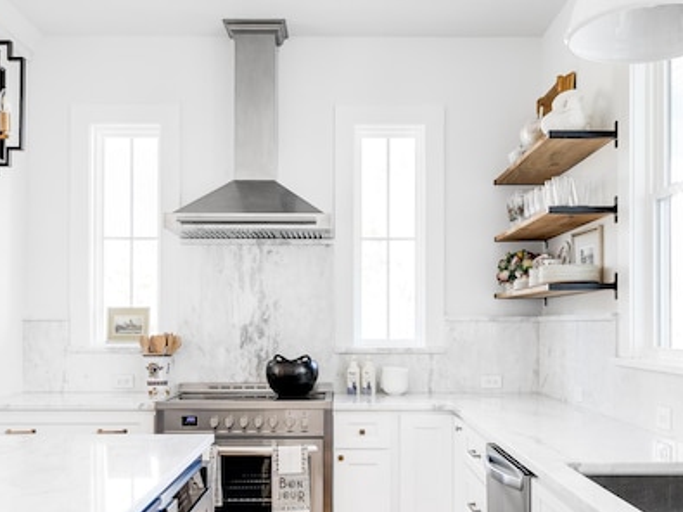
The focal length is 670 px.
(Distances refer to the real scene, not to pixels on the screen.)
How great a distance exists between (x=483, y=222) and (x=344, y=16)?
1440 millimetres

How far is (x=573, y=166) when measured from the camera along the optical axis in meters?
3.50

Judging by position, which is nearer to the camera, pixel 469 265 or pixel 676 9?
pixel 676 9

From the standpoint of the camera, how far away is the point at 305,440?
3.43 meters

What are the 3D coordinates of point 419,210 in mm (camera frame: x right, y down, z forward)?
(482, -279, 4141)

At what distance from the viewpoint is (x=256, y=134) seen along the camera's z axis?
403cm

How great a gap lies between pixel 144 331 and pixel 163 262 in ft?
1.43

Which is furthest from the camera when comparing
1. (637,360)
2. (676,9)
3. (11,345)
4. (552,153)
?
(11,345)

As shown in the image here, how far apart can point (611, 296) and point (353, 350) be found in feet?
5.20

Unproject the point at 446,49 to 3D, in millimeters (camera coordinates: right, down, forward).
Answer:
(650, -1262, 4181)

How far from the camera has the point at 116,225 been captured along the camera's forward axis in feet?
13.8

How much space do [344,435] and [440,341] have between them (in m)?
0.93

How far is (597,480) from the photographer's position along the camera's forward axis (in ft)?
6.10

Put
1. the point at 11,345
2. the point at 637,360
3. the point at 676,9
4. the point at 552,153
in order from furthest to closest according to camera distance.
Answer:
1. the point at 11,345
2. the point at 552,153
3. the point at 637,360
4. the point at 676,9

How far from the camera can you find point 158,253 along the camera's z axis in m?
4.15

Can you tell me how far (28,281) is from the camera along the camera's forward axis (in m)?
4.14

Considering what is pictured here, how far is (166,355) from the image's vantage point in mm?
3914

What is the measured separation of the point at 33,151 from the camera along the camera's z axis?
419 cm

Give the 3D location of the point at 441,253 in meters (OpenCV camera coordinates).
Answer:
(0.61, -0.01, 4.07)

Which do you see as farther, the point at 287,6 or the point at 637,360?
the point at 287,6

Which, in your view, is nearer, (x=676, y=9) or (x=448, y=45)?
(x=676, y=9)

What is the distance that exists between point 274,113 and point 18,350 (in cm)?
208

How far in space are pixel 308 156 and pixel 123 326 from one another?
1.53 m
